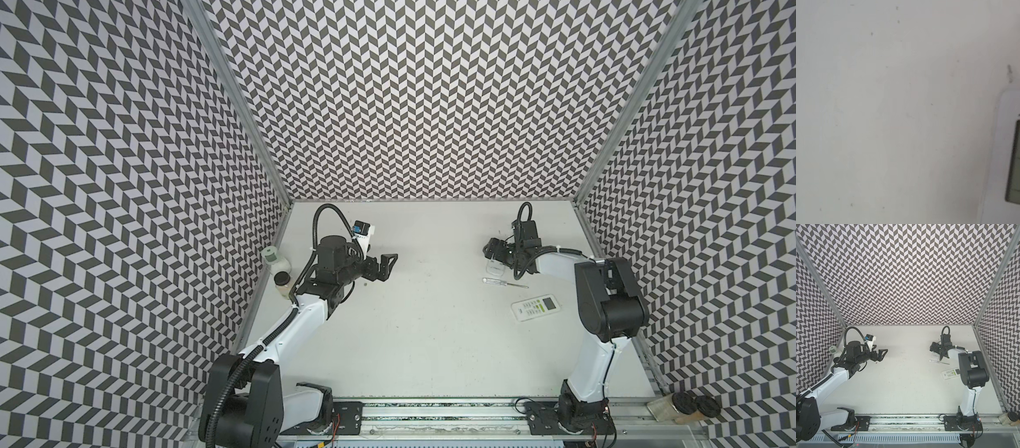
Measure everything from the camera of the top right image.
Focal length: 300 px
**Is the camera more than 7.6 cm away from the spot at pixel (848, 207)? Reply YES or NO.**
YES

**Is the camera more than 19 cm away from the spot at pixel (1010, 162)? Reply YES or NO.**
NO

**Is the camera more than 15 cm away from the spot at pixel (827, 40)? Reply YES or NO.**
YES

**Is the camera more than 10 cm away from the spot at pixel (827, 161)? Reply YES or NO.**
YES

**Is the camera more than 30 cm away from the spot at pixel (1016, 0)? Reply YES or NO.**
NO

**Is the camera more than 7 cm away from the spot at pixel (908, 223)? Reply YES or NO.**
YES

**If I'm looking through this camera, how far away is the spot at pixel (891, 79)? Answer in centimetres. Roughly is fine.**
16 cm

**How far is the spot at pixel (827, 161) located from the spot at pixel (1016, 0)? Answer in centimetres. Roughly is fine.**
13 cm

